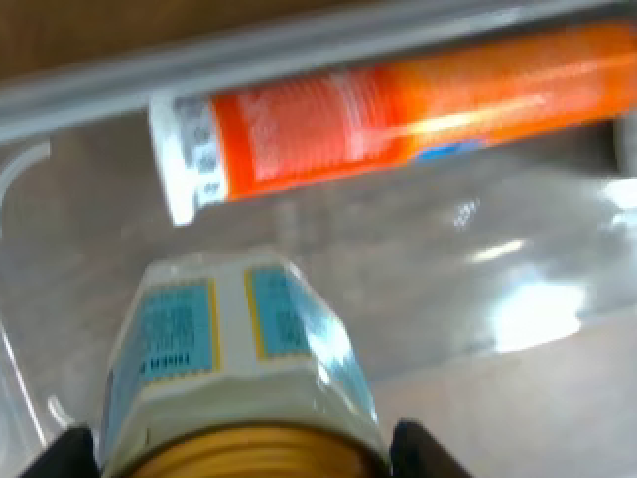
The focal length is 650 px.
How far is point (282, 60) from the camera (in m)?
0.19
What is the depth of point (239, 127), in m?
0.15
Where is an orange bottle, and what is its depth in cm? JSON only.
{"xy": [276, 137], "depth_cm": 15.8}
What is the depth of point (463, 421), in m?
0.23
